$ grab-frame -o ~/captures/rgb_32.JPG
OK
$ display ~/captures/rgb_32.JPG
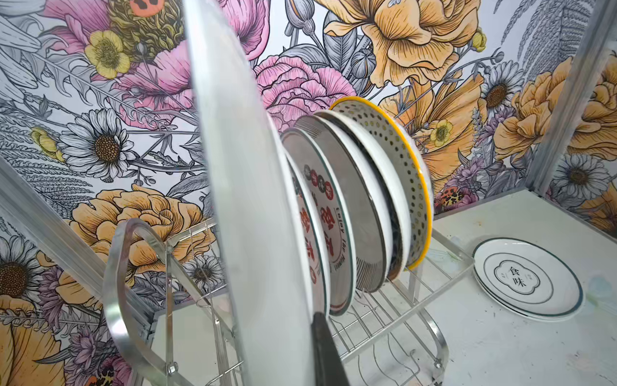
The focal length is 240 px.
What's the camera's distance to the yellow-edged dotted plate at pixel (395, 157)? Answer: Roughly 9 in
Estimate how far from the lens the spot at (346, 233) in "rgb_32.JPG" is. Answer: Roughly 8 in
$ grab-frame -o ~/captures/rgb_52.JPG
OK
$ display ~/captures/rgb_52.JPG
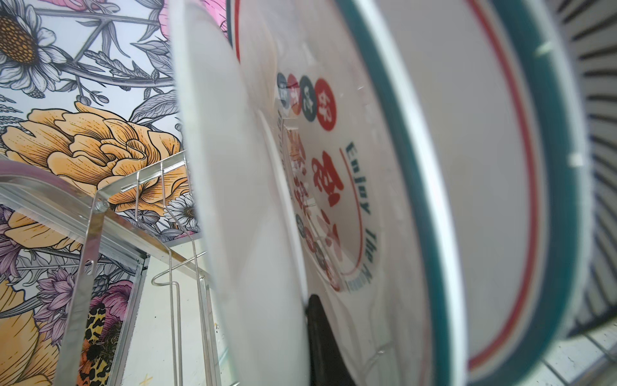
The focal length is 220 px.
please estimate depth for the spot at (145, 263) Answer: Roughly 22 in
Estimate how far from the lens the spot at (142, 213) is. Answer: Roughly 20 in
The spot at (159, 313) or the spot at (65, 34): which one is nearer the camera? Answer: The spot at (65, 34)
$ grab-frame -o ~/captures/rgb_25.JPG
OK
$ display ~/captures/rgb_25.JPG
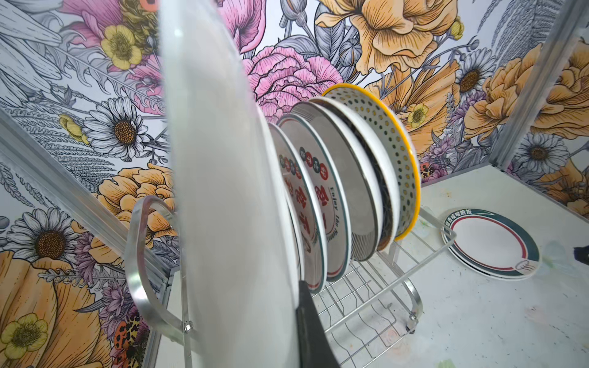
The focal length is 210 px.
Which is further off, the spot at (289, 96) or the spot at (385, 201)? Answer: The spot at (289, 96)
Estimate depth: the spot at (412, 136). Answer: Roughly 24 in
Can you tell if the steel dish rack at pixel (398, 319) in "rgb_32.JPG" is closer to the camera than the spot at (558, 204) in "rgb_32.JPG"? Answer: Yes
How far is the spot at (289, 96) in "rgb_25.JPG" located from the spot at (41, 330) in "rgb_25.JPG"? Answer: Roughly 24 in
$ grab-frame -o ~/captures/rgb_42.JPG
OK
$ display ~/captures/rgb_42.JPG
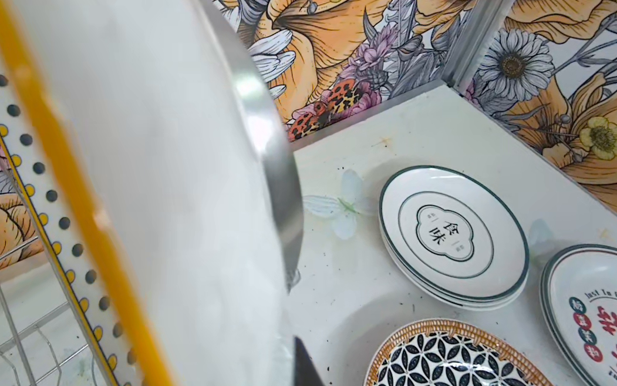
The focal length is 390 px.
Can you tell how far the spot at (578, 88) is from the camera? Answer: Roughly 27 in
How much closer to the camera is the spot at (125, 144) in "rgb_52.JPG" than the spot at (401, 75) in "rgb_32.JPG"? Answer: 5 in
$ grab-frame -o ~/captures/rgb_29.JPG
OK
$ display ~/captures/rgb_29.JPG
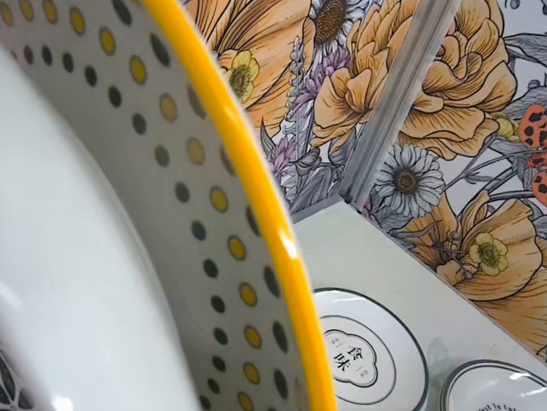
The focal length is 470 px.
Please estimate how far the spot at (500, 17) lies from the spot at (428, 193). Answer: Roughly 10 in
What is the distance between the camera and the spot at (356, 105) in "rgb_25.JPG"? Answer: Roughly 9 in
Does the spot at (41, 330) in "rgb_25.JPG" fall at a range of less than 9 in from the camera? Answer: No
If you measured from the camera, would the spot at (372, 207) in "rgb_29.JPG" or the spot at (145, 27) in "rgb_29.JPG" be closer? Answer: The spot at (145, 27) in "rgb_29.JPG"
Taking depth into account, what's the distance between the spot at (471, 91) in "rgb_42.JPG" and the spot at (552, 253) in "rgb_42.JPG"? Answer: Roughly 14 in
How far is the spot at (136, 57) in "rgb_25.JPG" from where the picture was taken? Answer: Roughly 15 in
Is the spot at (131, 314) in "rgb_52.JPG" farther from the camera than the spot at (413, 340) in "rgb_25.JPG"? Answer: Yes
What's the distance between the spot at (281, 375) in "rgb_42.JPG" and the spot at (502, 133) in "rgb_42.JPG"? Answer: Roughly 29 in
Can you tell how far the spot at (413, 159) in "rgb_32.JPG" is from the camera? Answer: Roughly 8 in
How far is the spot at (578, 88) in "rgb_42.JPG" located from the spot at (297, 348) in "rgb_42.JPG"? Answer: Roughly 30 in
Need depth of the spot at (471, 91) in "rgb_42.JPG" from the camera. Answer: Roughly 33 in
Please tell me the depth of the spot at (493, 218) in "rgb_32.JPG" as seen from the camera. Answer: Roughly 27 in
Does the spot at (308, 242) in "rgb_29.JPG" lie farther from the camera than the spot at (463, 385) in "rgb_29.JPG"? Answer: Yes
